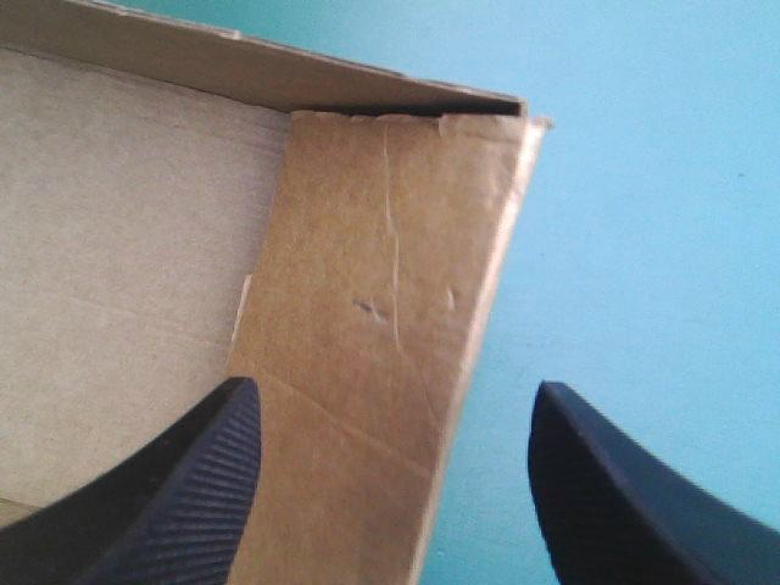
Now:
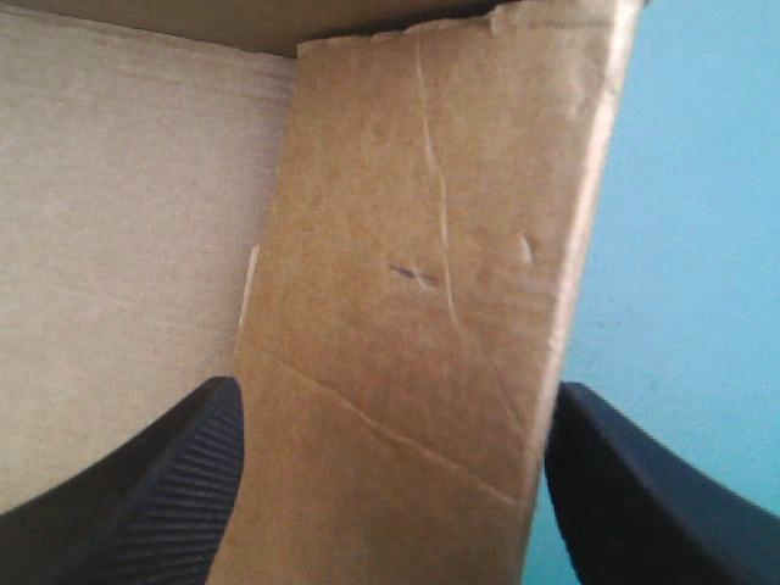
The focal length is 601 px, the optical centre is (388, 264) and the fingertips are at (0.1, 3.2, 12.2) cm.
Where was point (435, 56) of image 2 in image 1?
[398, 143]
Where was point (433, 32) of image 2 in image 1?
[397, 123]
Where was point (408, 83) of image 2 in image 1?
[377, 160]
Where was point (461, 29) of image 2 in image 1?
[417, 126]
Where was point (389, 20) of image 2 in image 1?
[365, 106]
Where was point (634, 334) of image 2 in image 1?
[553, 354]
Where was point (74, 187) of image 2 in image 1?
[90, 212]
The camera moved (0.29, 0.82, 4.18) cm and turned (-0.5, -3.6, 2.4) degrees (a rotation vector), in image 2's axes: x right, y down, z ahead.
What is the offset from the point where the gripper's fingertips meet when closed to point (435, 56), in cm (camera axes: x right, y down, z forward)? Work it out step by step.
Same point in image 1: (398, 143)
Lens distortion: small
Corrected for the turn = (398, 143) rotated by (0.5, 3.6, -2.4) degrees = (431, 136)
Disparity in y = 136 − 56 = 80 px
Pixels from centre = 136 − 264 = -128 px
Depth = (focal length × move down − pixels from centre × move ahead) / disparity = (601 × 0.82 − (-128) × 4.18) / 80 = (492.82 − (-535.04)) / 80 = 1027.86 / 80 = 12.8 cm
Right of the camera = (x − centre x) × depth / focal length = (435 − 388) × 12.8 / 601 = 1.0 cm
Down from the camera = (y − centre y) × depth / focal length = (56 − 264) × 12.8 / 601 = -4.4 cm
From the fingertips = (right, down, depth) − fingertips = (1.0, -4.4, 12.8) − (0.1, 3.2, 12.2) = (0.9, -7.6, 0.6) cm
Is that point where the fingertips would close? no
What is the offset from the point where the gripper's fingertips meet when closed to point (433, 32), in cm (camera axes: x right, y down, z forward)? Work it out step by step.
Same point in image 1: (397, 123)
Lens distortion: small
Corrected for the turn = (397, 123) rotated by (0.5, 3.6, -2.4) degrees = (429, 116)
Disparity in y = 116 − 32 = 84 px
Pixels from centre = 116 − 264 = -148 px
Depth = (focal length × move down − pixels from centre × move ahead) / disparity = (601 × 0.82 − (-148) × 4.18) / 84 = (492.82 − (-618.64)) / 84 = 1111.46 / 84 = 13.2 cm
Right of the camera = (x − centre x) × depth / focal length = (433 − 388) × 13.2 / 601 = 1.0 cm
Down from the camera = (y − centre y) × depth / focal length = (32 − 264) × 13.2 / 601 = -5.1 cm
From the fingertips = (right, down, depth) − fingertips = (1.0, -5.1, 13.2) − (0.1, 3.2, 12.2) = (0.9, -8.3, 1.0) cm
Is that point where the fingertips would close? no
